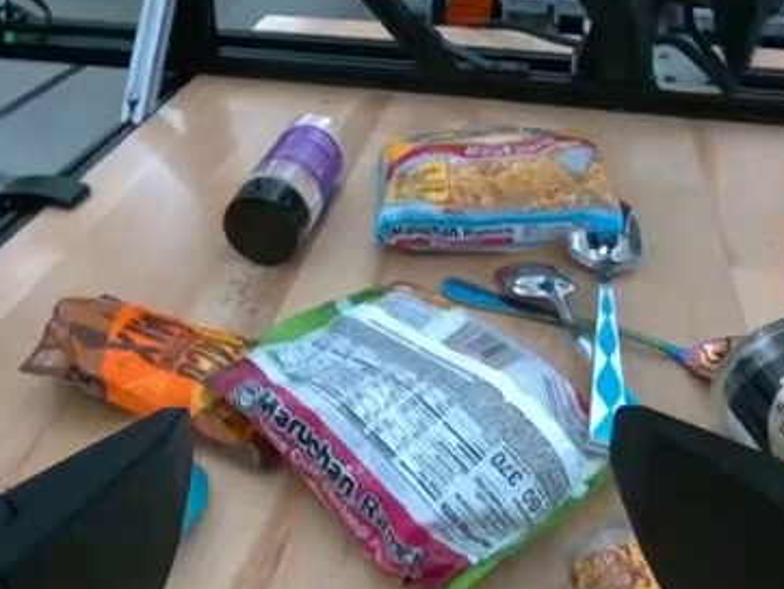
Question: If the packet located at (494, 187) slid a bit rightward in the camera's view, would the room between it and the gripper become smaller or larger?
A. smaller
B. larger
Answer: B

Question: Which of the gripper's sides, right or left, faces the packet located at (494, 187) from the wrist camera's view?
A. right
B. left
Answer: A

